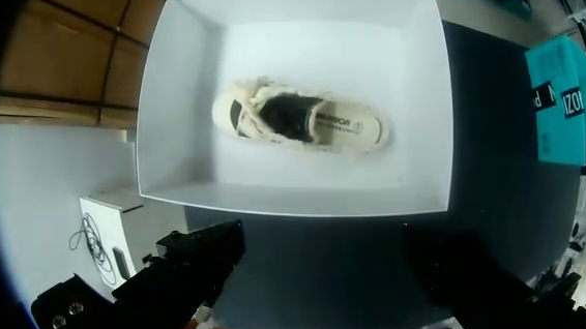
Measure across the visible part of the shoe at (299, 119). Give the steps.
True size ~ 7.0 cm
Opposite edges: (296, 145), (304, 92)
Apparent size = sqrt((304 - 296)**2 + (145 - 92)**2) = 54 px
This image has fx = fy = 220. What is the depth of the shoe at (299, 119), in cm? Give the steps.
Distance = focal length * true size / apparent size = 220 * 7.0 / 54 = 28.5 cm
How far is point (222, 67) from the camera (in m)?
0.344
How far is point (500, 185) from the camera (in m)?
0.343
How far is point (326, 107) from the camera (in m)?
0.317
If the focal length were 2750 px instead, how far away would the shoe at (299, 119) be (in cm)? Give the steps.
Distance = focal length * true size / apparent size = 2750 * 7.0 / 54 = 356.5 cm
